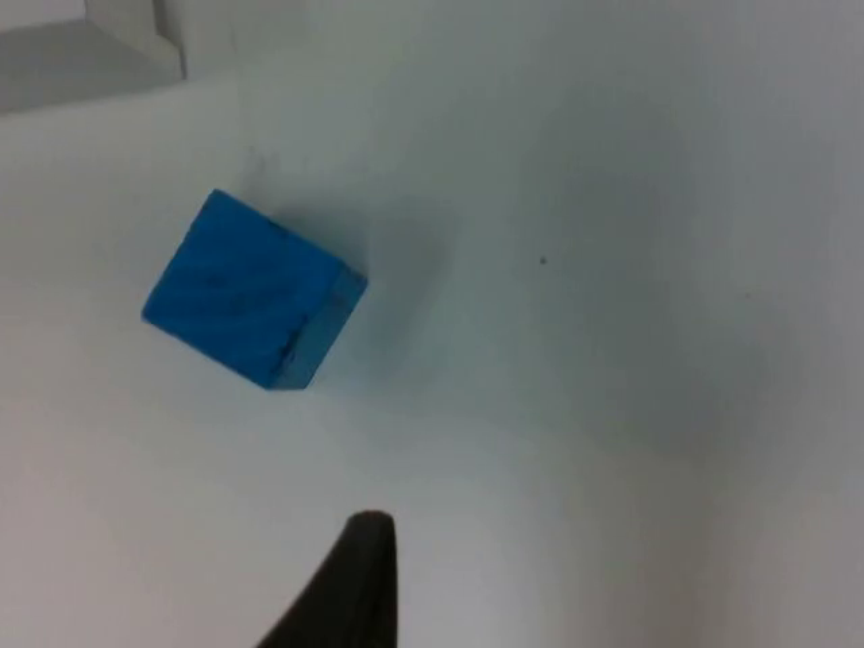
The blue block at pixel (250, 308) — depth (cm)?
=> 26.1 centimetres
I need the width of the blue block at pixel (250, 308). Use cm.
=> 6.4 centimetres
